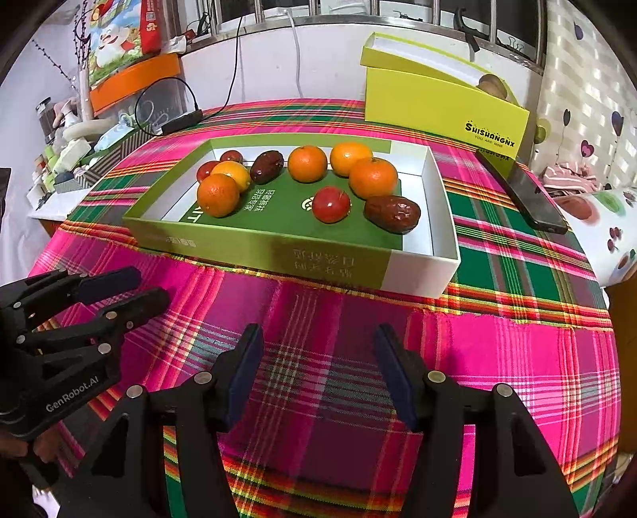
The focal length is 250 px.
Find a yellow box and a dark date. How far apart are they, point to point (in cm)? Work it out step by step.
Yellow box: pixel (442, 108), depth ≈ 27.8 cm
Dark date: pixel (392, 213), depth ≈ 15.7 cm
Offset across the image ≈ 24.9 cm
Depth offset = 27.8 − 15.7 = 12.1 cm
Straight-line distance = √(offset across the image² + depth offset²) = √(24.9² + 12.1²) = 27.7 cm
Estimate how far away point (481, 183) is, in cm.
22.4
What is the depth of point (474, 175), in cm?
23.5
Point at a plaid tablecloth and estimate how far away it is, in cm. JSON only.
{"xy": [498, 359], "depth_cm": 10.8}
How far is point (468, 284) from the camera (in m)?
0.142
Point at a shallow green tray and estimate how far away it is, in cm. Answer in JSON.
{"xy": [259, 249], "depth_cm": 13.9}
